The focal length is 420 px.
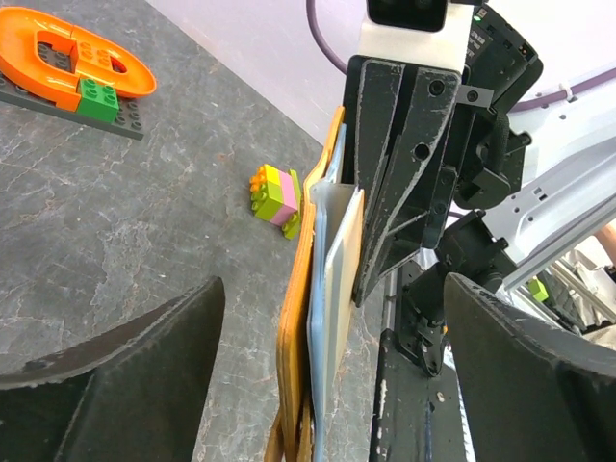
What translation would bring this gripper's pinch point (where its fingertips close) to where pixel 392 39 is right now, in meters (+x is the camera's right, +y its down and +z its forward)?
(0.036, -0.121, 0.069)

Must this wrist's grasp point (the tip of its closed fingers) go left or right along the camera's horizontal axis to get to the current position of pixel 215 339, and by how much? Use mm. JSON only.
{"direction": "left", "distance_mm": 39}

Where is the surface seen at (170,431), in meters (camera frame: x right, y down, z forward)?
(-0.033, 0.049, 0.103)

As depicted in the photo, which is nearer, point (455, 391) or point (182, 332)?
point (182, 332)

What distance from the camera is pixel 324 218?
0.136m

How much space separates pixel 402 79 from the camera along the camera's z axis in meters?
0.212

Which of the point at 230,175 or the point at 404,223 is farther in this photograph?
the point at 230,175

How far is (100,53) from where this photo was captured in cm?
44.6

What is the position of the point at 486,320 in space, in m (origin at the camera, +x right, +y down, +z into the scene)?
(0.045, 0.023, 0.102)

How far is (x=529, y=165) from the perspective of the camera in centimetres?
34.6

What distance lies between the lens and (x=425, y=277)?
1.722 ft

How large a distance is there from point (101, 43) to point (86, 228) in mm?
246

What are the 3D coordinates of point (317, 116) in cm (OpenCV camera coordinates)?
(1.8, -20.7, 75.6)

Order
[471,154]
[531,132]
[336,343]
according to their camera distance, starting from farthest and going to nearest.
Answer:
[531,132] > [471,154] > [336,343]

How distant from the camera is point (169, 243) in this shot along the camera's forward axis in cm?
37.1

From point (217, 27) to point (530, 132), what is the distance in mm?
578

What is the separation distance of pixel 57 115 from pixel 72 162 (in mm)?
58

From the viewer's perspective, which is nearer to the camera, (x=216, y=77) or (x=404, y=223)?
(x=404, y=223)

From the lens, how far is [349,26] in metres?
0.677

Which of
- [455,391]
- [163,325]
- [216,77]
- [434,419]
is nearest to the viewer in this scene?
[163,325]

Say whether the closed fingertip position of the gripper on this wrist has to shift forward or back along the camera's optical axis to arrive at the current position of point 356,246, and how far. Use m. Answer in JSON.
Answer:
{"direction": "forward", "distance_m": 0.018}

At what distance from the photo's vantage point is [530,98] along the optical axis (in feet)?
1.135

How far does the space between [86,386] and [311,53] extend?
0.719 meters

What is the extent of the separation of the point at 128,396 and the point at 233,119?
1.823 feet

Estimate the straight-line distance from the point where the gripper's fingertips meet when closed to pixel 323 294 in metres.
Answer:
0.038

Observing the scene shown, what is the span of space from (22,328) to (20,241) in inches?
2.64

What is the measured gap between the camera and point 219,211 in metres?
0.443
